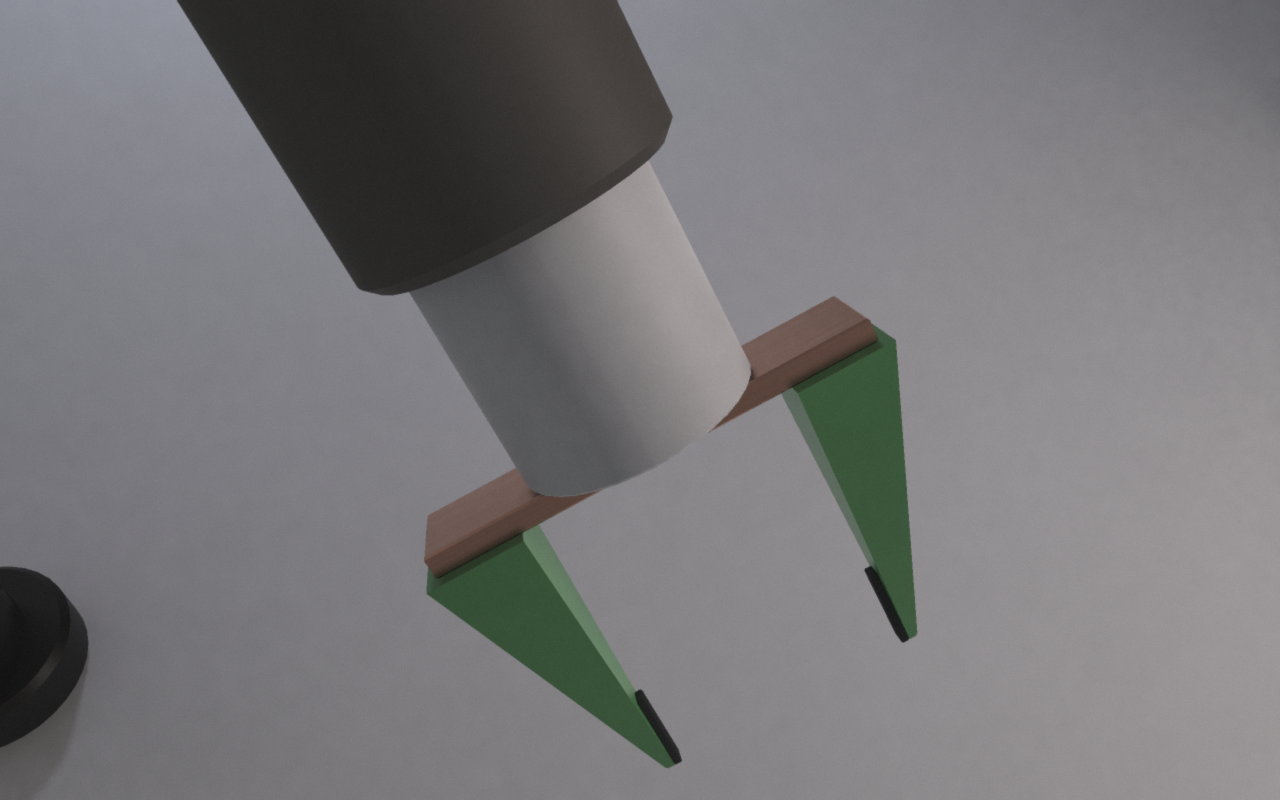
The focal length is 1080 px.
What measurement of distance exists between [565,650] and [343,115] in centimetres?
12.8

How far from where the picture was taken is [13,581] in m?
0.633

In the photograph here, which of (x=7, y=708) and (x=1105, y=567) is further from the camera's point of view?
(x=1105, y=567)

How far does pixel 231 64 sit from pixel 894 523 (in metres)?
0.171

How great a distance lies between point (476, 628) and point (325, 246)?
0.691 m

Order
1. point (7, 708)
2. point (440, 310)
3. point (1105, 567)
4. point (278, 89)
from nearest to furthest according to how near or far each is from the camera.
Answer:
point (278, 89) → point (440, 310) → point (7, 708) → point (1105, 567)

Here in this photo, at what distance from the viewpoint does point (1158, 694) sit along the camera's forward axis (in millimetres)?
631

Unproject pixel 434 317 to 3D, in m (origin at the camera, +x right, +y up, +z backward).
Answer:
(-0.041, 0.017, -0.216)

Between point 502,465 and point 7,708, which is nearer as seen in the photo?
point 7,708

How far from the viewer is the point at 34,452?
73.7 centimetres

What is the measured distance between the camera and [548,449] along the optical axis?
21.9 cm

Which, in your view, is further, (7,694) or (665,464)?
(665,464)

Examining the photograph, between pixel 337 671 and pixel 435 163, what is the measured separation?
51.3cm

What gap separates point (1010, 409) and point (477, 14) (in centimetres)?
66.0

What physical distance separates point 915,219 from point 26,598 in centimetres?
69.7

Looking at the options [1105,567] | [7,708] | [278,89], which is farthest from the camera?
[1105,567]

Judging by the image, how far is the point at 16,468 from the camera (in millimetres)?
728

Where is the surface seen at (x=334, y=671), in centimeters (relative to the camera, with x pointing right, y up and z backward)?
(-18.0, -16.0, -63.6)

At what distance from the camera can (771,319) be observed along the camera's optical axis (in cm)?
82.3

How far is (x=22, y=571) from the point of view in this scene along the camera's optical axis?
63.8cm

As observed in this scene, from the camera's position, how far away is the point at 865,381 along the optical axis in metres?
0.234

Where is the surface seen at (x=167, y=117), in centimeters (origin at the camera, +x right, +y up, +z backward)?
(-42.9, 25.6, -98.1)

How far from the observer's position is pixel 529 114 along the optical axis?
18.6 centimetres
